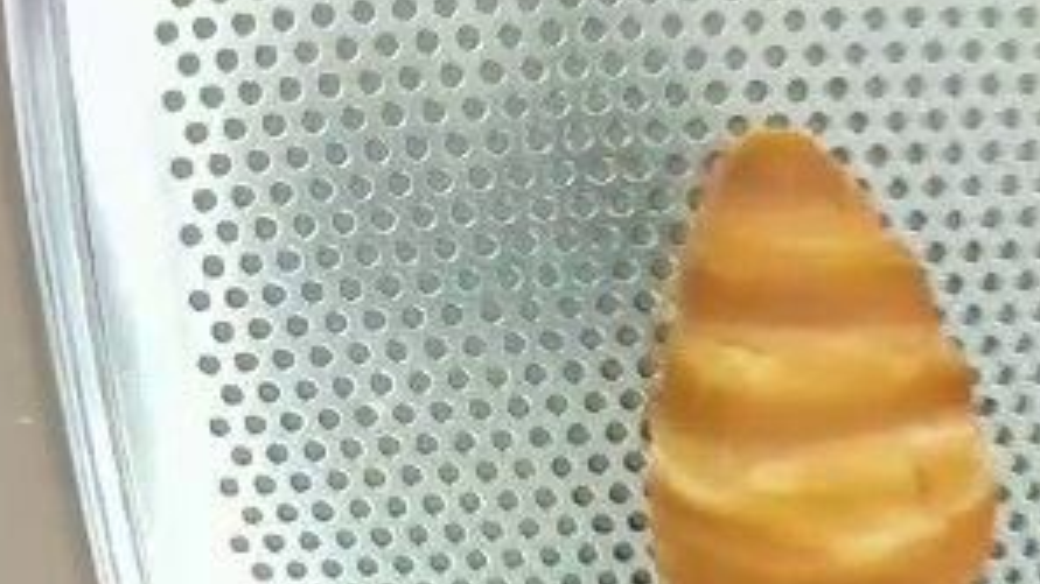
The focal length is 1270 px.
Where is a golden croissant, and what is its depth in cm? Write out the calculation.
Pixel: (824, 494)
Opposite edges: (648, 504), (979, 431)
Size in pixels = √((979 - 648)² + (504 - 431)²) = 339 px
Actual size ≈ 6.4 cm
Distance from the camera = focal length · actual size / size in pixels = 1270 · 6.4 / 339 = 24.0 cm
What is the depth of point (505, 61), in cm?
24.2
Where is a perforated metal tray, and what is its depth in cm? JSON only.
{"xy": [386, 47], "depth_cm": 24.3}
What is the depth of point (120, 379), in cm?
25.9
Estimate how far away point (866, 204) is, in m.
0.231
